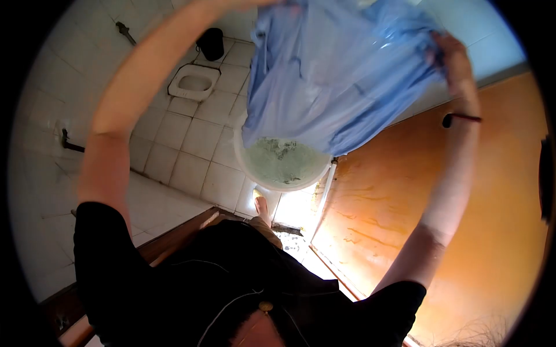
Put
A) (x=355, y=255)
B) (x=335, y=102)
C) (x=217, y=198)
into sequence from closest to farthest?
(x=335, y=102), (x=355, y=255), (x=217, y=198)

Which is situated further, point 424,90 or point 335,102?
point 335,102

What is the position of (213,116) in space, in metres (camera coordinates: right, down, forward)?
(-0.541, -0.511, 1.296)

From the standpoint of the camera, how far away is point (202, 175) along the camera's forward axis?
130.5cm

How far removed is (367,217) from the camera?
1.944ft

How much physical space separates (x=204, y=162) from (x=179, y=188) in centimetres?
30.5

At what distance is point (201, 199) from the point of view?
4.230 ft

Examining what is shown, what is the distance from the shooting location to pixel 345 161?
3.027ft

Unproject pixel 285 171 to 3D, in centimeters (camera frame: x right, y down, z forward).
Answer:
(2.0, -4.5, 94.3)

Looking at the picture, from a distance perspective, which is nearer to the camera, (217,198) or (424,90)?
(424,90)

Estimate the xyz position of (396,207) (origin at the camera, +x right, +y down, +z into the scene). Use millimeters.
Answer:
(358, 85, 468)

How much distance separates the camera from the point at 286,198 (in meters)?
1.373

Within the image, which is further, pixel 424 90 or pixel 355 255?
pixel 355 255

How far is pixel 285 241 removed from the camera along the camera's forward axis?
1.265 m

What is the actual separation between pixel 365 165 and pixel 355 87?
1.637 ft

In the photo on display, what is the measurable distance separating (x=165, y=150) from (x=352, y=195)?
1.366 meters

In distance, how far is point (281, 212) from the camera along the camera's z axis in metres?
1.355

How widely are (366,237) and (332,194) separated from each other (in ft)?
1.382

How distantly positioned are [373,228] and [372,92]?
0.439m

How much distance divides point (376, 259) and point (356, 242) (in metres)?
0.145

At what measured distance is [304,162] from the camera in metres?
0.904

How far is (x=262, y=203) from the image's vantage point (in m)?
1.249

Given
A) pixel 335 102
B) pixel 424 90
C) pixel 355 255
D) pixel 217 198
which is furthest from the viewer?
pixel 217 198
